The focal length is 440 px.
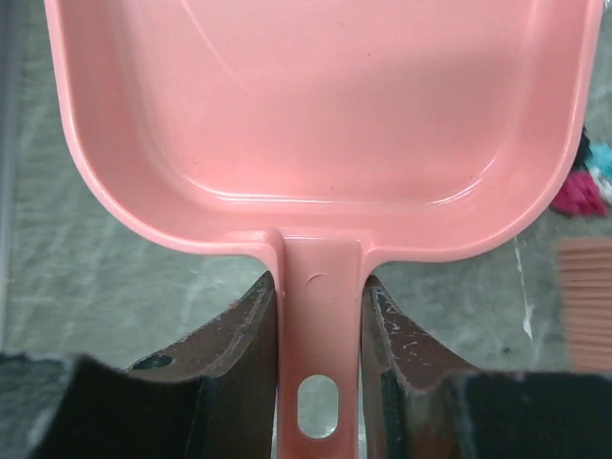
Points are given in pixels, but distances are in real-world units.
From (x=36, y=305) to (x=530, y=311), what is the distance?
47.9 centimetres

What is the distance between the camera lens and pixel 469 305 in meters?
0.407

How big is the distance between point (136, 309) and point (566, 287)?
37.6 centimetres

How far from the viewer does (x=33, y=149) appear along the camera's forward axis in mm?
484

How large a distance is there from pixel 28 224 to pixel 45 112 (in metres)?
0.122

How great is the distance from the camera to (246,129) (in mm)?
144

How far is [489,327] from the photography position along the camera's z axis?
40.1cm

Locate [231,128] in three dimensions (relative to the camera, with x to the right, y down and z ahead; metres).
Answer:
(-0.024, -0.032, 0.144)

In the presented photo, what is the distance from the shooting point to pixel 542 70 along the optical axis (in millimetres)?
122

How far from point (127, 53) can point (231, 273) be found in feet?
1.030

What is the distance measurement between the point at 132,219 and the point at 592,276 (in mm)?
278

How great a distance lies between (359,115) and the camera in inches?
5.47

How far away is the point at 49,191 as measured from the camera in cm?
47.3

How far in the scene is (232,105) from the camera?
0.466 ft

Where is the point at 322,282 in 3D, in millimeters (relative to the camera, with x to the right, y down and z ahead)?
(5, 15, 128)

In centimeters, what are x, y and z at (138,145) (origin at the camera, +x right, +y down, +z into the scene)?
(-5.2, -2.7, 14.3)

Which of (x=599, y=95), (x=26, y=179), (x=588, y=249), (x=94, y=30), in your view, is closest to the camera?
(x=94, y=30)

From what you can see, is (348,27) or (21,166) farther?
(21,166)

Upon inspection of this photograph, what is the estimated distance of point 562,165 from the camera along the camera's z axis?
4.38 inches

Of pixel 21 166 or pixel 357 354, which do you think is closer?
pixel 357 354

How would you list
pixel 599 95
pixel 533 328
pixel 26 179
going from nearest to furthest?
pixel 533 328, pixel 599 95, pixel 26 179

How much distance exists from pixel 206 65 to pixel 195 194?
41mm

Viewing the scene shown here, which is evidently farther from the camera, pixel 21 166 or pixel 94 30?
pixel 21 166
